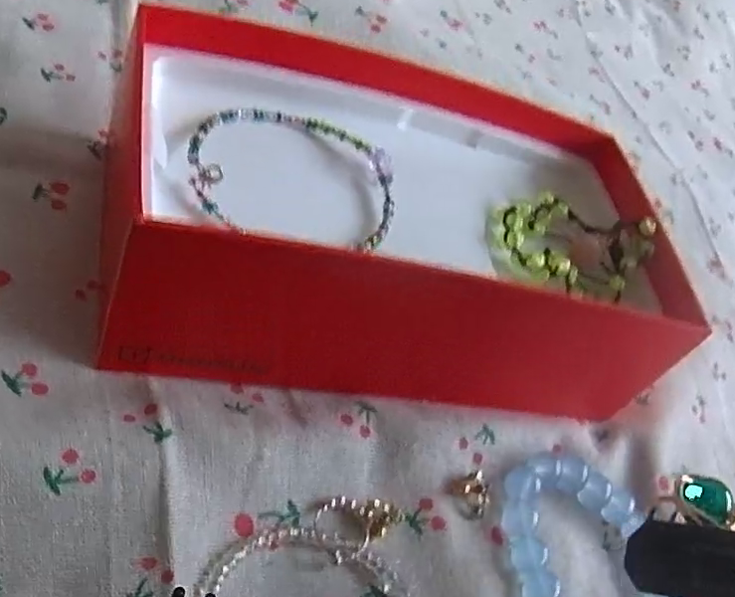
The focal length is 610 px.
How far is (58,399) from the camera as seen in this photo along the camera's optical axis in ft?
0.544

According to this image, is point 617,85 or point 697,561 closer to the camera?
point 697,561

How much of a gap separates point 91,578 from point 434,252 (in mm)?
129

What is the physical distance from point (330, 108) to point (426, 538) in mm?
134

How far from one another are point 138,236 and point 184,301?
0.93 inches

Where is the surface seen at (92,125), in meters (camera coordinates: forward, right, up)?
(0.228, -0.088, 0.060)

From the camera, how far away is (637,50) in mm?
486

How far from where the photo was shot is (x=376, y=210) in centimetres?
21.2

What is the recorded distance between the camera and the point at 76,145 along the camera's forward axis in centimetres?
21.9

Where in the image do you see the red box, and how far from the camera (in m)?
(365, 330), 0.186 m

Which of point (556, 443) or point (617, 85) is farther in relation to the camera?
point (617, 85)

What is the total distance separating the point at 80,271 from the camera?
19.3 cm

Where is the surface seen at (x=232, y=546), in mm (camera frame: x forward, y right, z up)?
(166, -32, -59)

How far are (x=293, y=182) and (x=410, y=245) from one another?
0.037 m

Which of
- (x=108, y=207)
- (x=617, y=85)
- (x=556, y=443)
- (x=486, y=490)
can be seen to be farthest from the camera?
(x=617, y=85)

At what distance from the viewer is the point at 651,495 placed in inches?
9.40

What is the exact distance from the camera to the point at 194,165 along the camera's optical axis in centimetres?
18.8

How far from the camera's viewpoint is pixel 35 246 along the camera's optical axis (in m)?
0.190
